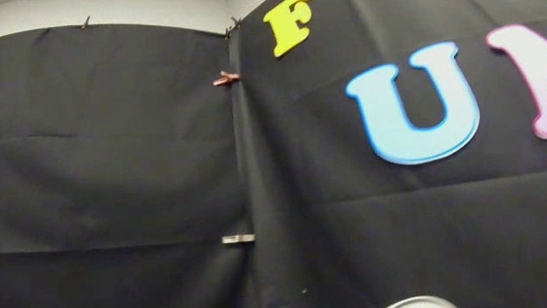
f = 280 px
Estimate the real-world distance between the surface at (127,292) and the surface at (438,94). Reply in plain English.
About 1061 millimetres.
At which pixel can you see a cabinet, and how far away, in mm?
No cabinet in view, so I can't say.
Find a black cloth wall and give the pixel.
(507,235)
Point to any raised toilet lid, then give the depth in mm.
I don't see any raised toilet lid in this image.
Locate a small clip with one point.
(225,78)
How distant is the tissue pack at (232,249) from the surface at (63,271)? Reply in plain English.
I'd need a view that shows the tissue pack, and this one doesn't.
